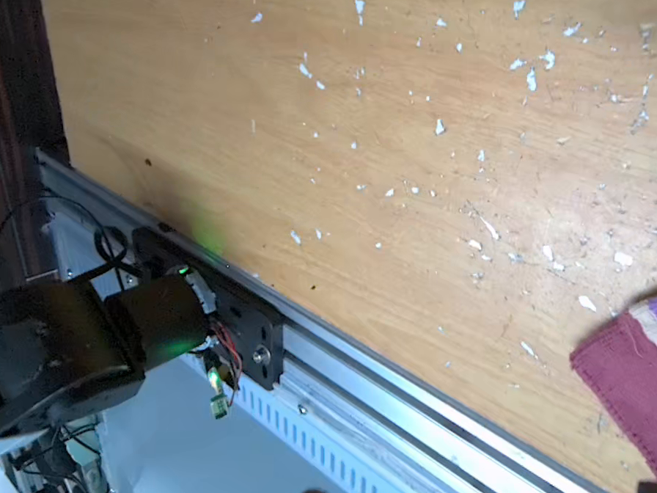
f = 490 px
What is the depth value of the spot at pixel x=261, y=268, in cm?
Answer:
39.8
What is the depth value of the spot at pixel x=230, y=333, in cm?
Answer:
43.5
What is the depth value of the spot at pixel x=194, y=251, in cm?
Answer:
46.1
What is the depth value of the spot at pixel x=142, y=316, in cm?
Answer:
42.0
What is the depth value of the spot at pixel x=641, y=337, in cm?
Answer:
19.0
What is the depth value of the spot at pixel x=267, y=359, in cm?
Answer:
40.8
